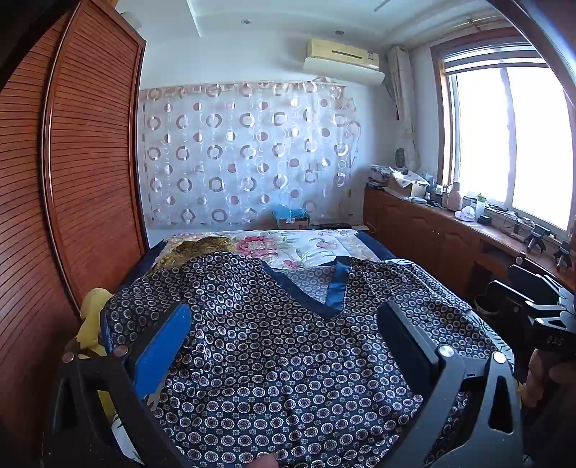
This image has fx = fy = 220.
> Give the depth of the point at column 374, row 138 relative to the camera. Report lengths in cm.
197.7
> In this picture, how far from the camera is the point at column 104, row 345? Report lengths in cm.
21.4
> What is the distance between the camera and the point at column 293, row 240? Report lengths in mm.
1390
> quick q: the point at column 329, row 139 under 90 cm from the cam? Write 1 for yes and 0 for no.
0
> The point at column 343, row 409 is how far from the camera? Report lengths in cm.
20.4
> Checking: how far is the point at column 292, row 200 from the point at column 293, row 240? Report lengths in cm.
82.3
